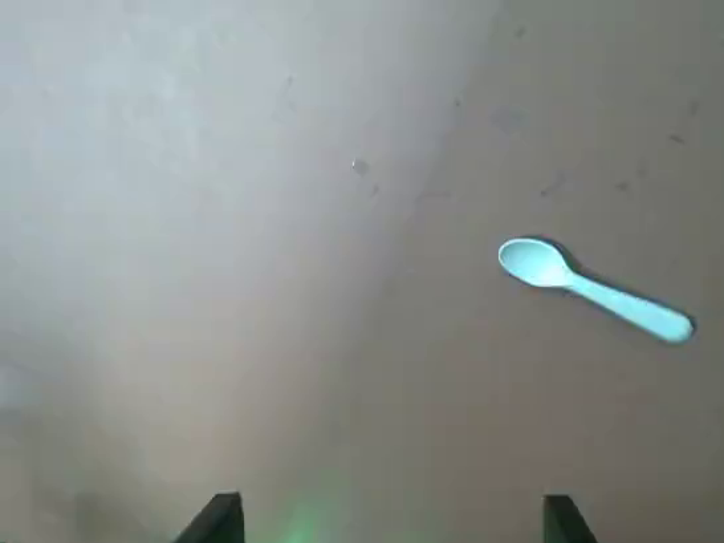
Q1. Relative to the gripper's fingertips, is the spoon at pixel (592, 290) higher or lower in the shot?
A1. Higher

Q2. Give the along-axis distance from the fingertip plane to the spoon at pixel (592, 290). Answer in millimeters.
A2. 242 mm

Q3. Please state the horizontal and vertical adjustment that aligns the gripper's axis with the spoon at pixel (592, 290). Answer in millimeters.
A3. Right: 134 mm / up: 50 mm

